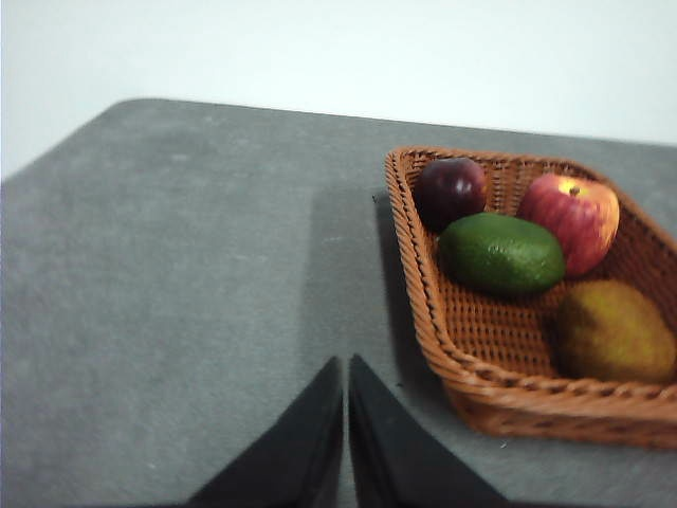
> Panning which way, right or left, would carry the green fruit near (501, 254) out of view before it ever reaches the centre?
left
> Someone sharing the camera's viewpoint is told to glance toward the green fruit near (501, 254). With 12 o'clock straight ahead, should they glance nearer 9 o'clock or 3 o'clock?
3 o'clock
